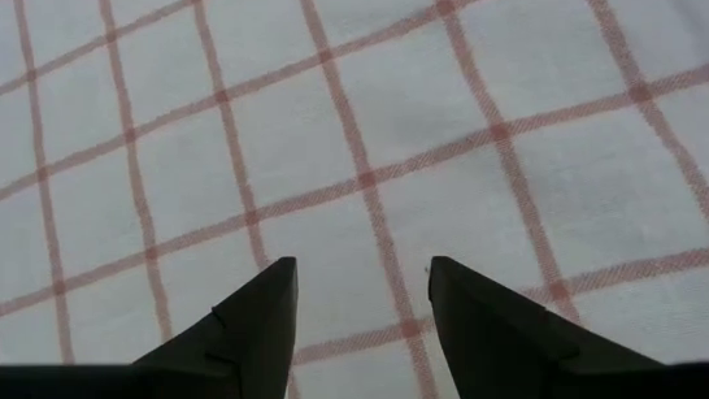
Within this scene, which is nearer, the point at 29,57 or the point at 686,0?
the point at 686,0

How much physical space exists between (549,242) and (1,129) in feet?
0.979

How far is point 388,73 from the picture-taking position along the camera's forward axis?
0.194m

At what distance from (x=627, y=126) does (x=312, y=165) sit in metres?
0.128

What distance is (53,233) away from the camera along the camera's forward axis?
212 millimetres

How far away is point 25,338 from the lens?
20.3cm

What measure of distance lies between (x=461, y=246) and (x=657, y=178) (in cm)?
7.6

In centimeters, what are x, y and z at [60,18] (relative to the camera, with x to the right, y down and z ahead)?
(-17.8, -10.9, 24.3)

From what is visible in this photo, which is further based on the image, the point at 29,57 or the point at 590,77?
the point at 29,57

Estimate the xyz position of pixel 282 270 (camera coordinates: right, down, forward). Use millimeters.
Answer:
(-16, 16, 94)

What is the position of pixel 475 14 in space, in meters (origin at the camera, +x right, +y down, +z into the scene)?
(0.054, -0.082, 0.191)

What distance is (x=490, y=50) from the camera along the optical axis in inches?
7.35

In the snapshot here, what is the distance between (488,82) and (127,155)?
18.1 centimetres

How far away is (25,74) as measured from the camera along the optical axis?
23.9 centimetres

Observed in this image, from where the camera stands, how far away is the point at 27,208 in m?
0.219

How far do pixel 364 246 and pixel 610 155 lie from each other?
0.338ft

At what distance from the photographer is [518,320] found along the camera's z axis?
0.236 ft

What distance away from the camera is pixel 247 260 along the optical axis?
7.45 inches

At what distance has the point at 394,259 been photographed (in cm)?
17.7

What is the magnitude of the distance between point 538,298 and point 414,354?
0.052 m
